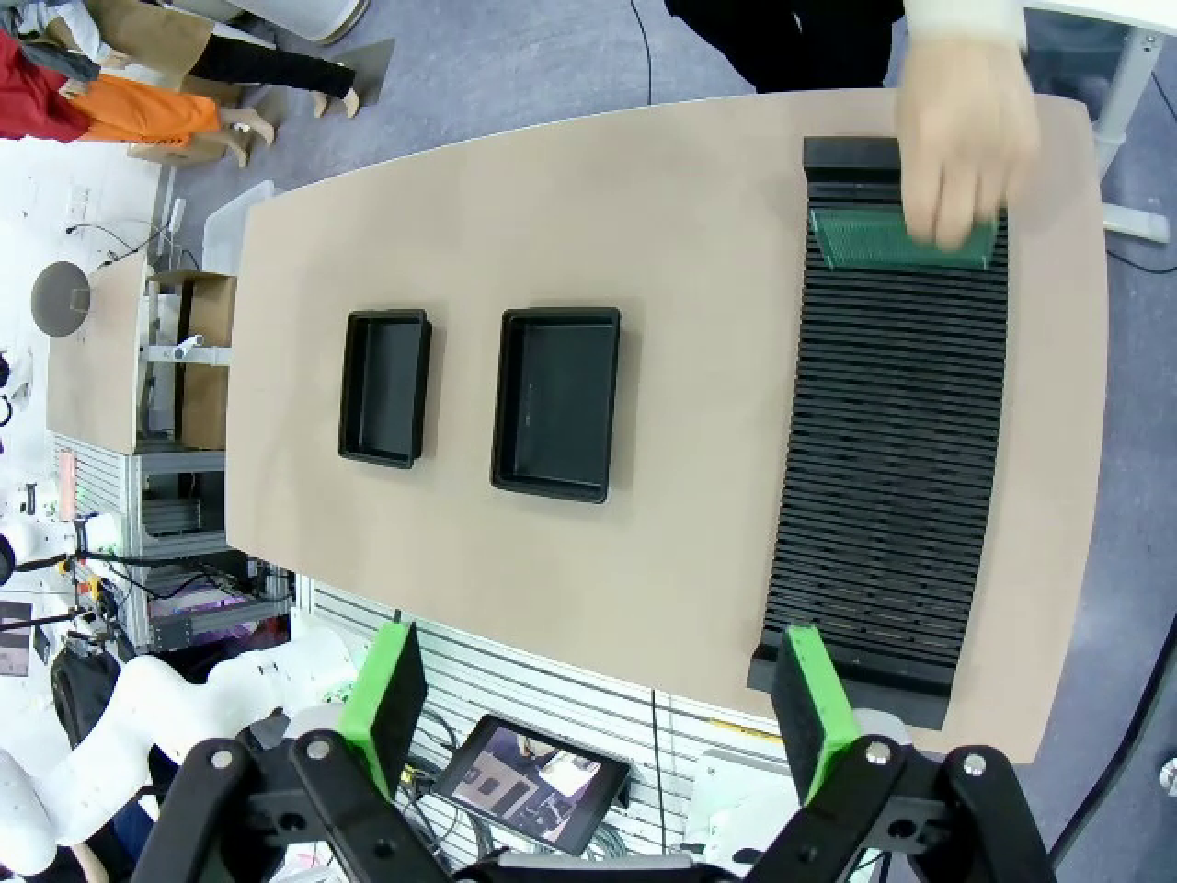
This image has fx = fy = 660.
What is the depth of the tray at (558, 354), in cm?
66.7
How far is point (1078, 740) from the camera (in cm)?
108.5
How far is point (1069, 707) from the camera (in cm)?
110.4
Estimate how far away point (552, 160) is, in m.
0.679
